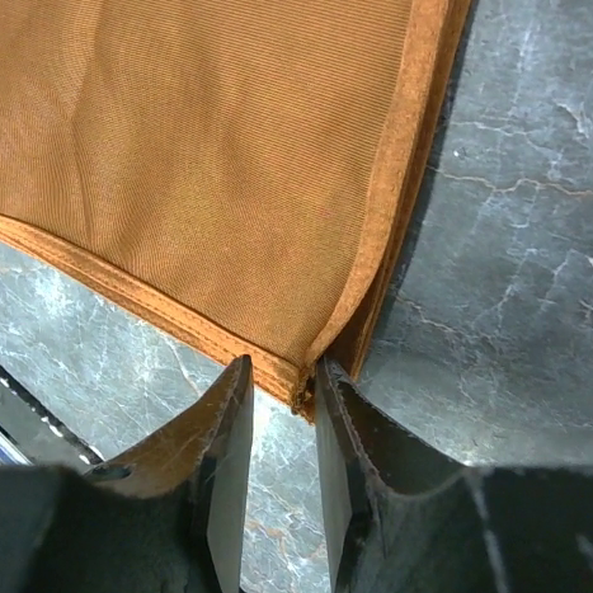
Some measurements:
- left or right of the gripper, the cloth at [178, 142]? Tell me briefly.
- From what I can see, left.
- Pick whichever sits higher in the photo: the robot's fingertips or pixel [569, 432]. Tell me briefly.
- The robot's fingertips are higher in the photo.
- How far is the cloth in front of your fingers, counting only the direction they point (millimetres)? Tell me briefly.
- Around 57 millimetres to go.
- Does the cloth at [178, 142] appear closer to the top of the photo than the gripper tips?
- Yes.
